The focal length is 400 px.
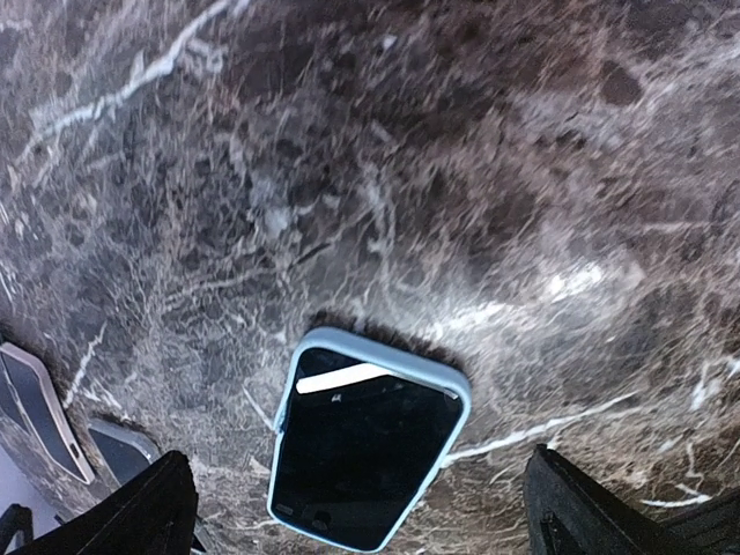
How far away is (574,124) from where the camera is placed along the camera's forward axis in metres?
0.111

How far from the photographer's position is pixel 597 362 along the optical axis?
0.139 meters

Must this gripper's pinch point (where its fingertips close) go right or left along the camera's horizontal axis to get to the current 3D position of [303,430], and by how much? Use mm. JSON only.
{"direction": "left", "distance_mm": 26}

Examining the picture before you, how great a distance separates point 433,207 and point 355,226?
29 mm

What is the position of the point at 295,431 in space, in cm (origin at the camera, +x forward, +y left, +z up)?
(17.5, 3.0, -7.2)

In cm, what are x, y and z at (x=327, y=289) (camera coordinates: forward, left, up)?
(15.5, 1.2, -0.4)

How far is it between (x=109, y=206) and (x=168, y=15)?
0.096 meters

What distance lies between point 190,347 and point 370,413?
0.098 metres

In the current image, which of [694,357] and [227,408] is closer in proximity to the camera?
[694,357]

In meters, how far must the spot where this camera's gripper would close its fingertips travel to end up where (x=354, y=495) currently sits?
0.109

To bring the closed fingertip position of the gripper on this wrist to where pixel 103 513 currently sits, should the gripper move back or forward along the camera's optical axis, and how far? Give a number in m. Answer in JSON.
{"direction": "back", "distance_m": 0.036}

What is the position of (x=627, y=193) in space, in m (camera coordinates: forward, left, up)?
(0.113, -0.093, 0.029)

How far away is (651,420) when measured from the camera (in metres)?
0.142

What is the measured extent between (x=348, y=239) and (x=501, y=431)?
10.9 centimetres

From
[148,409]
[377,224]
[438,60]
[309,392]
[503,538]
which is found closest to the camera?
[438,60]

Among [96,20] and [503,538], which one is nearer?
[96,20]

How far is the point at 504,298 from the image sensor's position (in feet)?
0.456

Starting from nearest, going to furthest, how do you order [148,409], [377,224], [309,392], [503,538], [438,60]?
[438,60] → [377,224] → [309,392] → [503,538] → [148,409]

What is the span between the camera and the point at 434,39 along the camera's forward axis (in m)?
0.111

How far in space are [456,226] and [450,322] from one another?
37 mm

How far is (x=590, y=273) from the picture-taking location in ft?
0.418

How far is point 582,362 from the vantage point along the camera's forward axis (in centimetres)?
14.0

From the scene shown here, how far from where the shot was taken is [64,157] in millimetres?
165

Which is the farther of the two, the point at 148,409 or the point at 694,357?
the point at 148,409

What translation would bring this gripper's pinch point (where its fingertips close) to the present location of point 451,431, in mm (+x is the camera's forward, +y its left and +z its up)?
(59, -38, -11)

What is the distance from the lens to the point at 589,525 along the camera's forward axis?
0.202 ft

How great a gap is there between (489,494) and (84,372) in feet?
0.892
